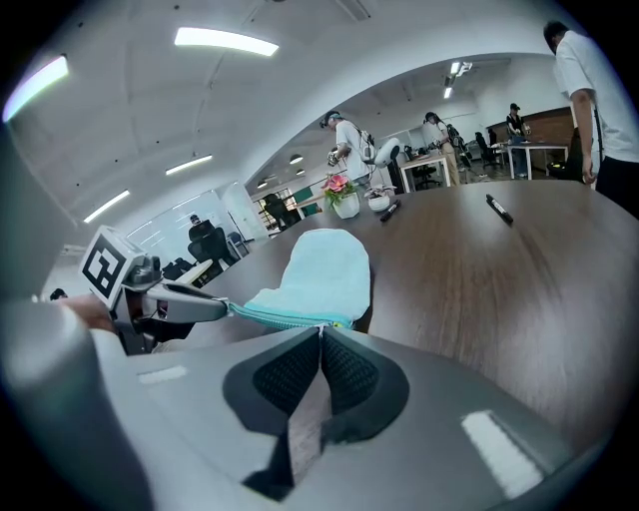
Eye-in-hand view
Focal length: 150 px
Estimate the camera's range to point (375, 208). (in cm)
41.4
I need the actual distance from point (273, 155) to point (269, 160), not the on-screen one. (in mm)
245
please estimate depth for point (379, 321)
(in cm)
13.3
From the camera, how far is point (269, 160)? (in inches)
135.8
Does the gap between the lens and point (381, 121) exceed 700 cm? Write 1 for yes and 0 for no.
0
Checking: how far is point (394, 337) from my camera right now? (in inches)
4.4
